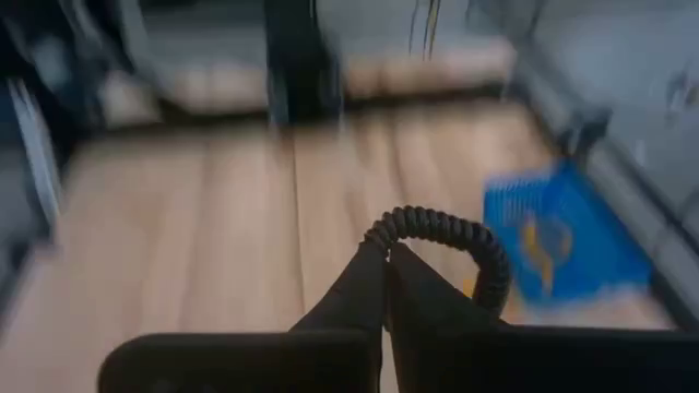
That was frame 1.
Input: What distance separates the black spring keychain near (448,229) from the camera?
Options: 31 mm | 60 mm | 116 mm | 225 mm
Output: 116 mm
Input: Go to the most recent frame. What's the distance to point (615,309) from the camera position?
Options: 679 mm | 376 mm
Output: 376 mm
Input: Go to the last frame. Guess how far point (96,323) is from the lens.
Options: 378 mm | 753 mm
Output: 378 mm
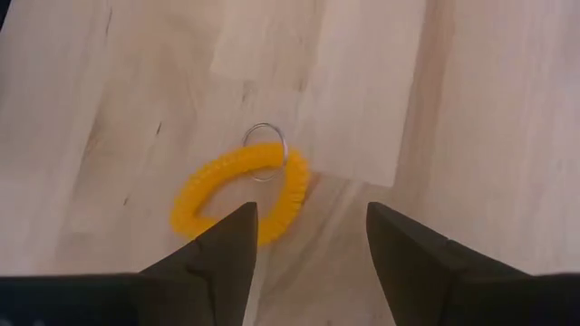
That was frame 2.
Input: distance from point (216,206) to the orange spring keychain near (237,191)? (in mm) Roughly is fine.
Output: 11 mm
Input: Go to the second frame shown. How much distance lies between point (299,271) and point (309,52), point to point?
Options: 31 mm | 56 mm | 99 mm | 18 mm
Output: 99 mm
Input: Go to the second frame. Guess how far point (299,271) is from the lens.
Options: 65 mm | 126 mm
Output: 126 mm
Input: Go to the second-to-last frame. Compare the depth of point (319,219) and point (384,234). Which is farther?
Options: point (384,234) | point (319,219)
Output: point (319,219)
